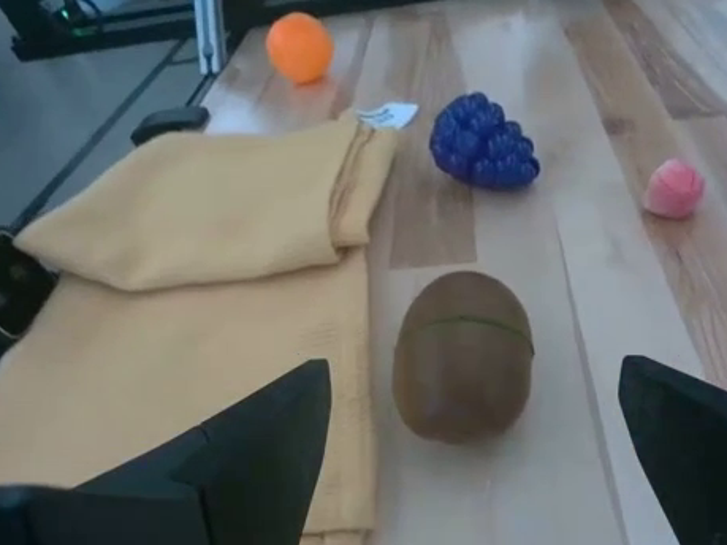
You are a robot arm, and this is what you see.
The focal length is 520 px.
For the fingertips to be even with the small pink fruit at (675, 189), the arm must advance 15.9 centimeters.
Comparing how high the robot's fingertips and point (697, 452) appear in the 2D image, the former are higher.
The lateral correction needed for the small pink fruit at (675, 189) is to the right.
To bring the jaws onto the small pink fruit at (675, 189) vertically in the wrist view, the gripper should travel 1.3 centimeters up.
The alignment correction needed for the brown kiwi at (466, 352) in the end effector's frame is 0.2 centimeters right and 2.5 centimeters down.
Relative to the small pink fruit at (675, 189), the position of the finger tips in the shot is lower.
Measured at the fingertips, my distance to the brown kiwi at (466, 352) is 6.4 centimeters.
